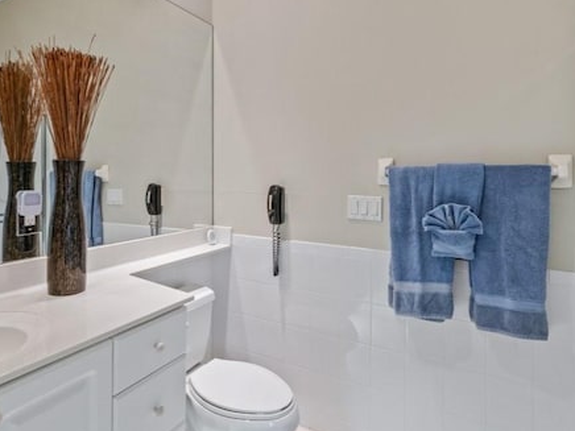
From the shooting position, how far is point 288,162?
186 centimetres

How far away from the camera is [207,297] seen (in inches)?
68.2

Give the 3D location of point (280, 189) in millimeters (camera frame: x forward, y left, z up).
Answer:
(1849, 44, 130)

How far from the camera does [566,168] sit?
4.63ft

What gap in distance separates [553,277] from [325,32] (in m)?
1.30

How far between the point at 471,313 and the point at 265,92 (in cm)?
128

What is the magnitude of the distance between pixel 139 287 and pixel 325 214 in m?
0.87

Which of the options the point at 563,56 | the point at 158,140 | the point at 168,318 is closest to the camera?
the point at 168,318

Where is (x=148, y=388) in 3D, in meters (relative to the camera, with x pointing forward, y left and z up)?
(1.12, 0.41, -0.49)

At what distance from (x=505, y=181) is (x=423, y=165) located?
285 millimetres

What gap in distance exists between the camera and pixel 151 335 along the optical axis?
1.12m

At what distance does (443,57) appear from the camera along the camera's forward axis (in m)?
1.55

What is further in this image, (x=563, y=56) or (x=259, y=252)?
(x=259, y=252)

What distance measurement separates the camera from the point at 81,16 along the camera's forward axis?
137 centimetres

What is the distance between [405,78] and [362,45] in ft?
0.79

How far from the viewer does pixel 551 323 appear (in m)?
1.49

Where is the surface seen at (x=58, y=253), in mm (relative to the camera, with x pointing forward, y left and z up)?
(1187, 737, -122)

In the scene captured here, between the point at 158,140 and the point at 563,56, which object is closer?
the point at 563,56

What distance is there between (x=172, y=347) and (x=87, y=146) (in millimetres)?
844

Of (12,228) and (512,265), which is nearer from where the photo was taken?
(12,228)

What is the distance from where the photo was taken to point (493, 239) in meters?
1.47

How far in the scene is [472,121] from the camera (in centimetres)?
153

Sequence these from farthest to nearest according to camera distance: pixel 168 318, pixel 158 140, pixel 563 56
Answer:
pixel 158 140 > pixel 563 56 > pixel 168 318
